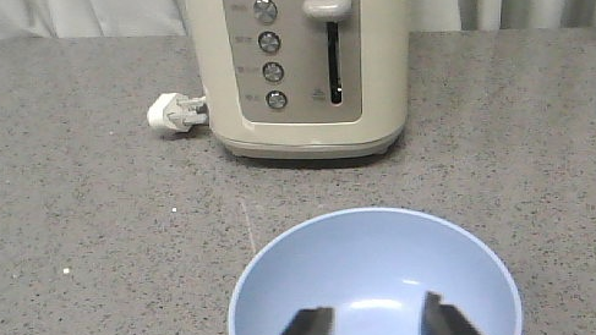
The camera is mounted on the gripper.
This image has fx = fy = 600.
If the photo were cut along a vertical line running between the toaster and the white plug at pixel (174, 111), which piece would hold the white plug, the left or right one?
left
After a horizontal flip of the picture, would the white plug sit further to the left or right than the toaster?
right
